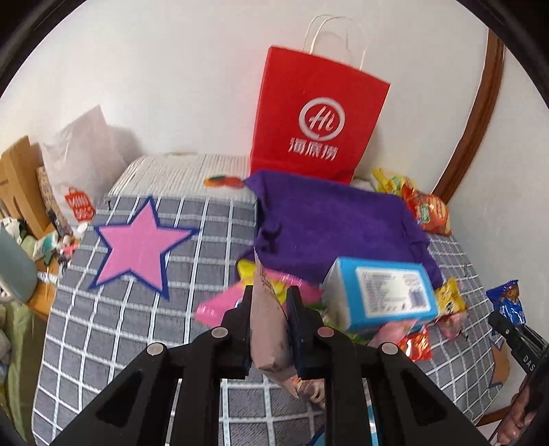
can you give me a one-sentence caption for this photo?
A black gripper reaches over a checked cloth scattered with snack packets, a purple cloth and a tall red paper bag.

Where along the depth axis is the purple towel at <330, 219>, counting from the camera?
Roughly 37.2 centimeters from the viewpoint.

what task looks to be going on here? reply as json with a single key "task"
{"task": "picking up snack packets, perhaps to pack them into a bag"}

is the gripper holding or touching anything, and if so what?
It seems to have a crumpled, pale packet with some orange on it between its fingers.

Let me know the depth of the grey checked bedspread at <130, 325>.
Somewhere near 18.7 centimeters.

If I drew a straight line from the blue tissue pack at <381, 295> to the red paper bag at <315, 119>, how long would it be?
Around 30.3 centimeters.

